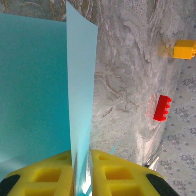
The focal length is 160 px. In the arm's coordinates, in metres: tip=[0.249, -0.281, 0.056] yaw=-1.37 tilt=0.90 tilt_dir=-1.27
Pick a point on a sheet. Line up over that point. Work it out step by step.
Sheet: pixel (25, 81)
Where the gripper would land: (38, 133)
Error right in the picture ≈ -0.005 m
Error up in the picture ≈ 0.040 m
Picture right, in the arm's axes = (cos(yaw), sin(yaw)) = (cos(-1.37), sin(-1.37)) = (0.199, -0.980)
Picture up, in the arm's axes = (-sin(yaw), cos(yaw)) = (0.980, 0.199)
Move = error right · picture right + error up · picture up = -0.005 · (0.199, -0.980) + 0.040 · (0.980, 0.199) = (0.038, 0.013) m
Target = tip + move = (0.249, -0.281) + (0.038, 0.013) = (0.287, -0.268) m
Length of the move = √(0.038² + 0.013²) = 0.040 m
Already lined up (within 0.02 m)? 0.040 ≥ 0.02, so no
